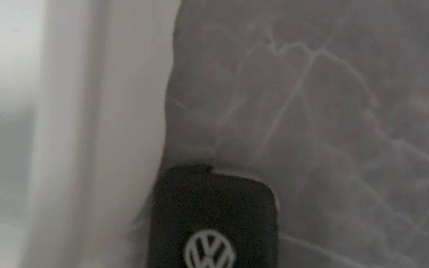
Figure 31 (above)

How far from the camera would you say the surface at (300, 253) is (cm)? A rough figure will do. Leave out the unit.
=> 10
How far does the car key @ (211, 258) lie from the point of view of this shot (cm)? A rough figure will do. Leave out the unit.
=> 8
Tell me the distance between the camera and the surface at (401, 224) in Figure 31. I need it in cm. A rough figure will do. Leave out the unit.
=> 9
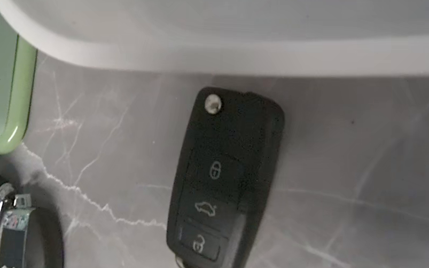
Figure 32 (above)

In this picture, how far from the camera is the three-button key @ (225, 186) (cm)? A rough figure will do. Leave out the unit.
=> 12
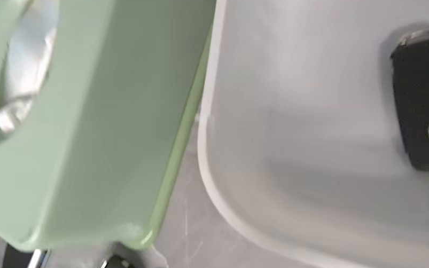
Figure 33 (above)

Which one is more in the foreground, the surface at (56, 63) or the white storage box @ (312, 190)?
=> surface at (56, 63)
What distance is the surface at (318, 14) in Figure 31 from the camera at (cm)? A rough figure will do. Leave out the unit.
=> 10
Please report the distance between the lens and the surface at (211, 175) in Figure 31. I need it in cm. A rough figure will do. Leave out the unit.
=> 9
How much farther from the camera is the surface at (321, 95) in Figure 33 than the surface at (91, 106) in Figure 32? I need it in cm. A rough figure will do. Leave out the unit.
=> 6
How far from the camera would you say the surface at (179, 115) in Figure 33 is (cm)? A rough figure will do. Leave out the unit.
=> 24
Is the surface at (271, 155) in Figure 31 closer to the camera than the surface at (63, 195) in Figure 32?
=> Yes
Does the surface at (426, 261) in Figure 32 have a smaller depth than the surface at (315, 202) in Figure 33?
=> Yes
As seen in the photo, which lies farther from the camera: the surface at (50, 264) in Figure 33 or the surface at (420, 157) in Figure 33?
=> surface at (50, 264) in Figure 33
